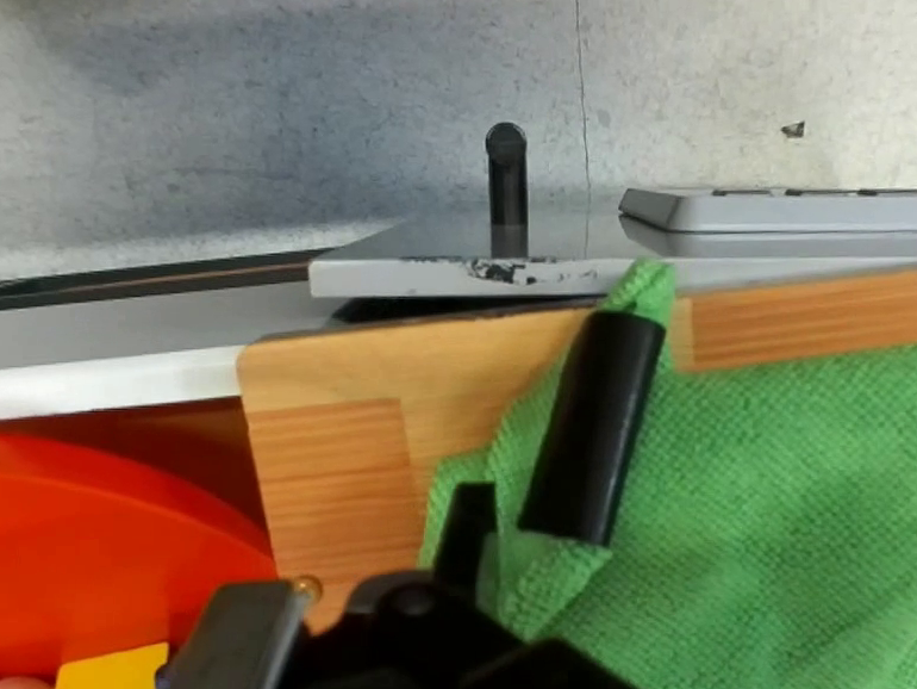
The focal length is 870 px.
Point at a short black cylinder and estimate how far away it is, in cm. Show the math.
Pixel: (597, 432)
Edges: (562, 538), (624, 312)
Span in pixels = sqrt((624 - 562)^2 + (538 - 312)^2) = 234 px
Actual span ≈ 5.2 cm
Distance from the camera = focal length * actual span / span in pixels = 870 * 5.2 / 234 = 19.3 cm
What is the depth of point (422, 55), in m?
0.728
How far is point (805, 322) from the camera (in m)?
0.211
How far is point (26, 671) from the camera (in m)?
0.310
